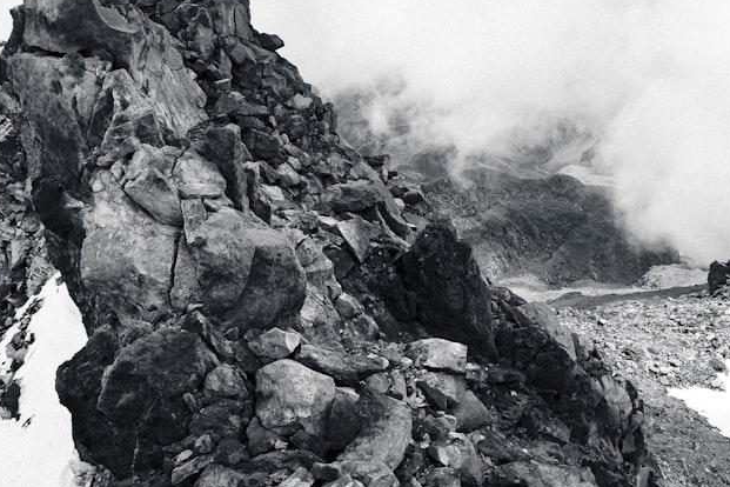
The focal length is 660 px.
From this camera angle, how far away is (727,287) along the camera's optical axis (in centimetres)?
6573

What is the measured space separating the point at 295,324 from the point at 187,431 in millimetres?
4046

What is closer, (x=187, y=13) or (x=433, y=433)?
(x=433, y=433)

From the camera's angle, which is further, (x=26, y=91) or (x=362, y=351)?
(x=26, y=91)

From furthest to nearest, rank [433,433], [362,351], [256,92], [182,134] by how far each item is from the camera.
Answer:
1. [256,92]
2. [182,134]
3. [362,351]
4. [433,433]

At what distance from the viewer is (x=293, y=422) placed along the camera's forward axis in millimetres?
15388

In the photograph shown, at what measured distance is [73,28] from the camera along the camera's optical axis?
990 inches

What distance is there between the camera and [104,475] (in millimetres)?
18675

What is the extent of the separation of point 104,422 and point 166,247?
15.1ft

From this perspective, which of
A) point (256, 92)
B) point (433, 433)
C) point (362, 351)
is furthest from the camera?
point (256, 92)

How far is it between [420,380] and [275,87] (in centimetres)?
1851

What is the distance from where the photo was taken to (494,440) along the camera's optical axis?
58.4 feet

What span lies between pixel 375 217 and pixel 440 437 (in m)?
11.0

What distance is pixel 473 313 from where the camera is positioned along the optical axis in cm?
2156

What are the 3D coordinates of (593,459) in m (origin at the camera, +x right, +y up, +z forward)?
(7.00, -6.57, 20.28)

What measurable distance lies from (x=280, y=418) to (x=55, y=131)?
1569 cm

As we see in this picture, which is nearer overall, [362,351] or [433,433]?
[433,433]

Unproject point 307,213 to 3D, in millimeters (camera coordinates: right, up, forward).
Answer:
(-2002, 1092, 23592)

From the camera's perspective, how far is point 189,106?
2698 cm

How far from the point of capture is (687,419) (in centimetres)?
4139

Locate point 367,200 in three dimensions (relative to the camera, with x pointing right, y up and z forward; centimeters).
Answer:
(12, 168, 2558)

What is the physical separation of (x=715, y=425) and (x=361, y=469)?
3610 centimetres

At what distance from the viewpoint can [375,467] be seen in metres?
14.7
